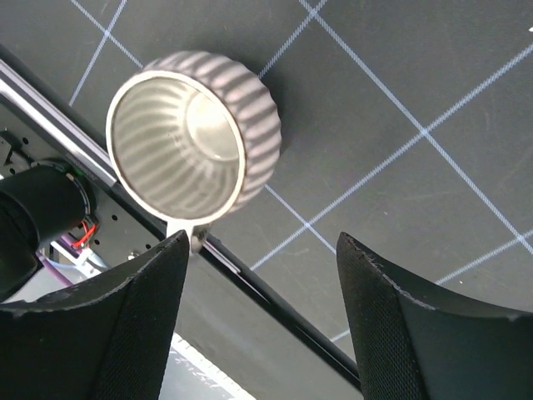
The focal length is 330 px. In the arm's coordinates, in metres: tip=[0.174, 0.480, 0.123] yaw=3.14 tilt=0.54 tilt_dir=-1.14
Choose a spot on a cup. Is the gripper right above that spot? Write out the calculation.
Cup: at (196, 137)
Going straight down, the gripper lands at: (299, 170)
Offset right in the image ≈ -0.079 m
Offset up in the image ≈ 0.023 m
Image right, in the arm's axes = (cos(yaw), sin(yaw)) = (cos(3.14), sin(3.14)) = (-1.000, 0.002)
Image up, in the arm's axes = (-sin(yaw), cos(yaw)) = (-0.002, -1.000)
Move = offset right * image right + offset up * image up = -0.079 * (-1.000, 0.002) + 0.023 * (-0.002, -1.000) = (0.079, -0.023) m
Target = tip + move = (0.174, 0.480) + (0.079, -0.023) = (0.253, 0.457) m
Length of the move = sqrt(0.079^2 + (-0.023)^2) = 0.082 m
Lined up (within 0.02 m)? 0.082 >= 0.02, so no
